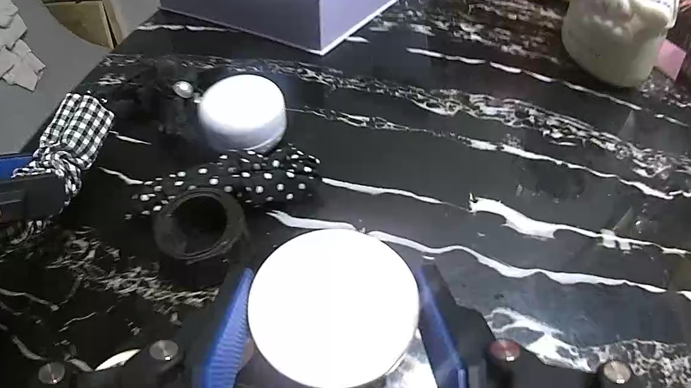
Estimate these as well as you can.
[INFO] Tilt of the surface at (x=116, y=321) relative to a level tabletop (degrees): 0
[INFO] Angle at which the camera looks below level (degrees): 52
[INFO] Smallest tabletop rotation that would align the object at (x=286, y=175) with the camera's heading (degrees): 76
